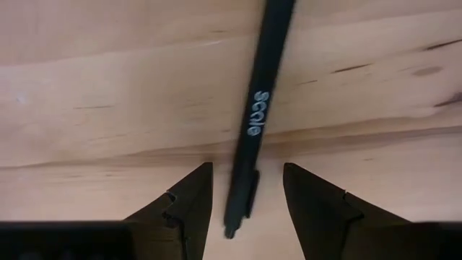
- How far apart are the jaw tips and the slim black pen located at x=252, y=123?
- 2.5 centimeters
